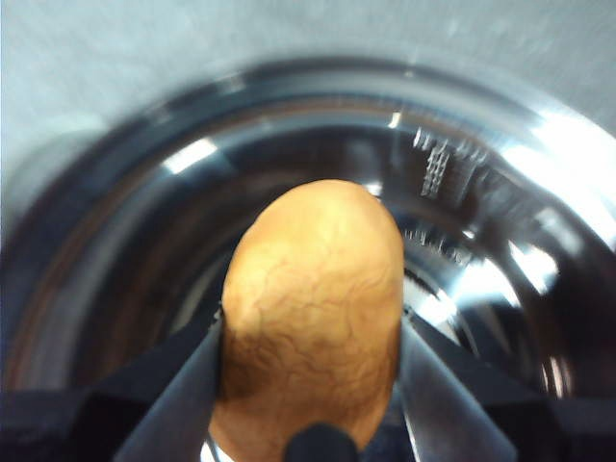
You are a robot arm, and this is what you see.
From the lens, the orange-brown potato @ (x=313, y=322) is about 4.0 in away.
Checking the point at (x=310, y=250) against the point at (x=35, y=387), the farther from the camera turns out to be the point at (x=35, y=387).
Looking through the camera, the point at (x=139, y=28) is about 13.8 in away.
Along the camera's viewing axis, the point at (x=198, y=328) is 4.3 in out.
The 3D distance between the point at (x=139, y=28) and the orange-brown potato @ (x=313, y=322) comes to 13.3 in.
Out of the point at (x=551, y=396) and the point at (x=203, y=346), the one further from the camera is the point at (x=551, y=396).
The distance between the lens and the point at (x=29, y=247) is 6.2 in.
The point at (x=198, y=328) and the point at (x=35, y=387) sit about 3.8 in from each other.
